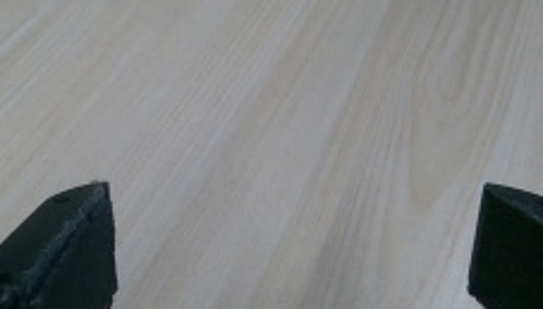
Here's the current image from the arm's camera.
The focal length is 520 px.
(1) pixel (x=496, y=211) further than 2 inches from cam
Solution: Yes.
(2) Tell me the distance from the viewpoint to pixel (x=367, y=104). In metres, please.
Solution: Roughly 0.196 metres.
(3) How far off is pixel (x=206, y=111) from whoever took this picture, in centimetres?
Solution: Roughly 18.4 centimetres.
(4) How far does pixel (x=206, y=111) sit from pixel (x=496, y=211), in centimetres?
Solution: Roughly 11.5 centimetres.
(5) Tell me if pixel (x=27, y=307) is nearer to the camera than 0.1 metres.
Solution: Yes.
